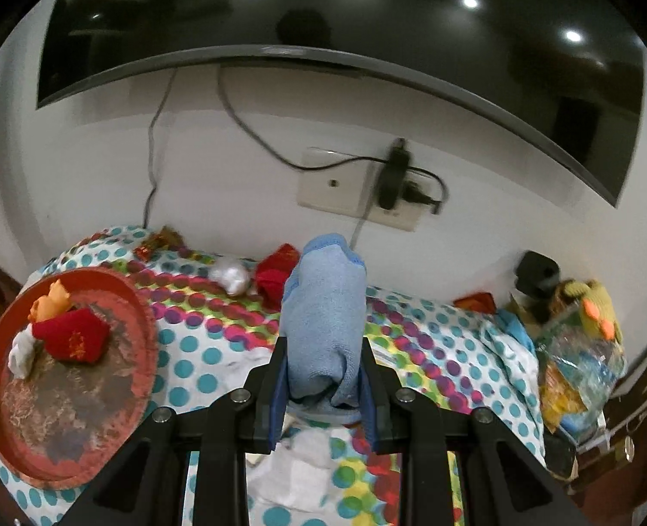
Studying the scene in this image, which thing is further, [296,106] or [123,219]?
[123,219]

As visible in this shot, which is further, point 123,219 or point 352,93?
point 123,219

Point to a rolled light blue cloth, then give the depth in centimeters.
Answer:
(324,321), 11.4 centimeters

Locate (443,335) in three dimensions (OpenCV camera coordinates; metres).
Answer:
(0.193, 0.114, 0.383)

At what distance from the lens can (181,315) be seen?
32.2 cm

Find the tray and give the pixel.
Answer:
(143,364)

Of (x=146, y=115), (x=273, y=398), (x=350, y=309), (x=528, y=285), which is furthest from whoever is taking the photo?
(x=528, y=285)

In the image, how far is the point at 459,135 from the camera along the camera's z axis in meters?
0.293

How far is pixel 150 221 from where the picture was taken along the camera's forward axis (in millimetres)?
425

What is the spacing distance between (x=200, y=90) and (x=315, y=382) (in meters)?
0.392

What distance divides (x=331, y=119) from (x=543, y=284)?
0.394 meters

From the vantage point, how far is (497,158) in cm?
29.8

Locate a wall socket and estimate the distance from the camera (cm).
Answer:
(358,192), 35.6 cm

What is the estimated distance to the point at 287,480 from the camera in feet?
0.515

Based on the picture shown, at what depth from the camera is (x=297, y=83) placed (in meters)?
0.282

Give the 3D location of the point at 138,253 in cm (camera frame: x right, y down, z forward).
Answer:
(-31.8, -2.0, 37.5)

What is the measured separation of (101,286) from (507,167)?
0.639 m

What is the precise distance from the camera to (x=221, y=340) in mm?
306

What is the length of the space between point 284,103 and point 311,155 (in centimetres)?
8.1

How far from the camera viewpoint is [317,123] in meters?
0.312
